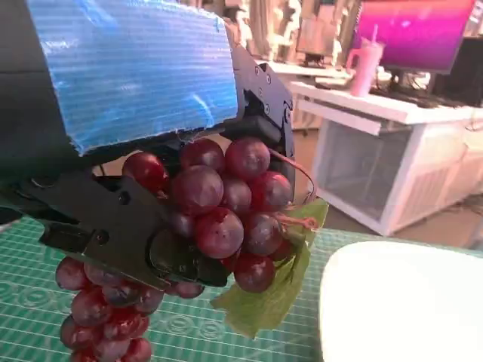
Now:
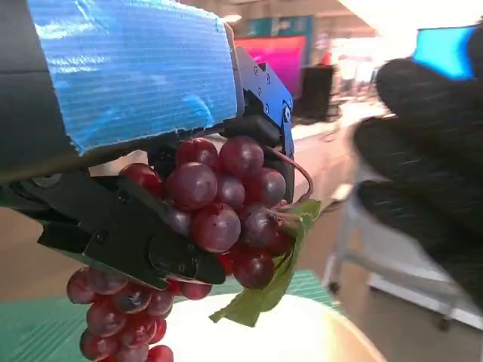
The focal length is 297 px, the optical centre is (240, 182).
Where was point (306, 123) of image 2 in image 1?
[451, 105]
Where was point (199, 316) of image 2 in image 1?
[386, 260]
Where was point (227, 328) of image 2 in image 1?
[411, 281]
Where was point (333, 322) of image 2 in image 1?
out of view
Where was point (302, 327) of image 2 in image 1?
out of view
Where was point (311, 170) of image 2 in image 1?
[444, 159]
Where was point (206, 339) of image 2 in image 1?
[389, 285]
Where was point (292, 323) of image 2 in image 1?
out of view
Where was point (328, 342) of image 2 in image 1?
out of view
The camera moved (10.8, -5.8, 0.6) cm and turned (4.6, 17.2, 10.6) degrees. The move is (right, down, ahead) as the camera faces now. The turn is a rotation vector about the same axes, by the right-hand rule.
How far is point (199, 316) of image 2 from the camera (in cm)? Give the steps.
Same point in image 1: (386, 260)
Lens distortion: small
Corrected for the turn = (386, 260) rotated by (-4.6, -17.2, -10.6) degrees = (302, 259)
Shift in x = 302 − 199 = 103 px
Pixels from centre = 302 − 240 = 62 px
Depth = (focal length × move right − pixels from centre × move ahead) / shift = (297 × 10.8 − 62 × 0.6) / 103 = (3207.6 − 37.2) / 103 = 3170.4 / 103 = 30.8 cm
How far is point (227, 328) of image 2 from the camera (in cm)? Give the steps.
Same point in image 1: (411, 281)
Lens distortion: small
Corrected for the turn = (411, 281) rotated by (-4.6, -17.2, -10.6) degrees = (325, 272)
Shift in x = 325 − 227 = 98 px
Pixels from centre = 325 − 240 = 85 px
Depth = (focal length × move right − pixels from centre × move ahead) / shift = (297 × 10.8 − 85 × 0.6) / 98 = (3207.6 − 51) / 98 = 3156.6 / 98 = 32.2 cm
